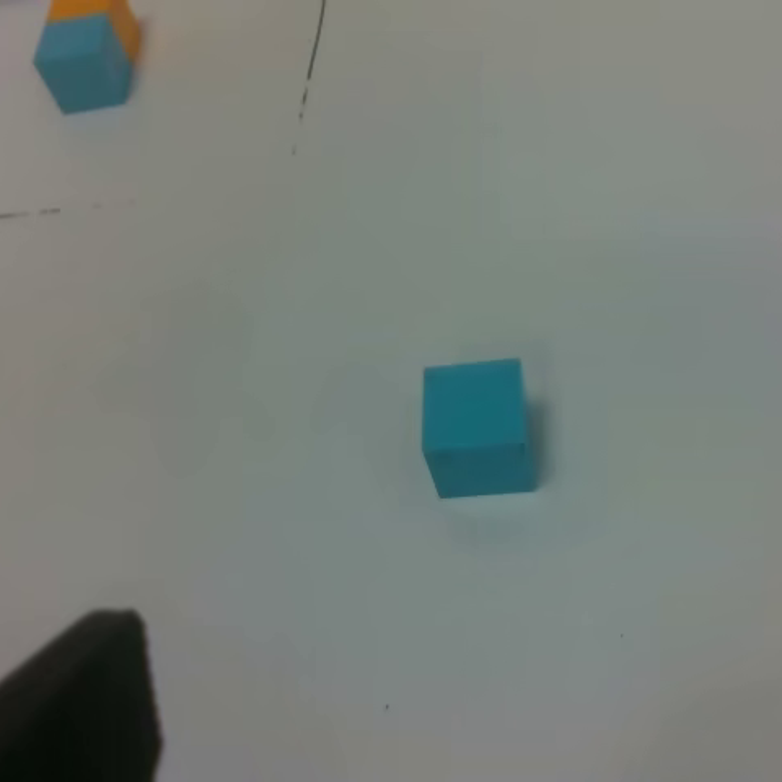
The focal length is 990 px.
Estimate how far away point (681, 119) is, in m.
0.533
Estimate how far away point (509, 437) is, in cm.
38.3
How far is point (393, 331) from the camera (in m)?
0.477
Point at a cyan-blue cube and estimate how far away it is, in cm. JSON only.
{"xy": [479, 427], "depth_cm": 38.6}
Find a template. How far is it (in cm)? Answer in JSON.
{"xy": [85, 54], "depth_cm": 58.7}
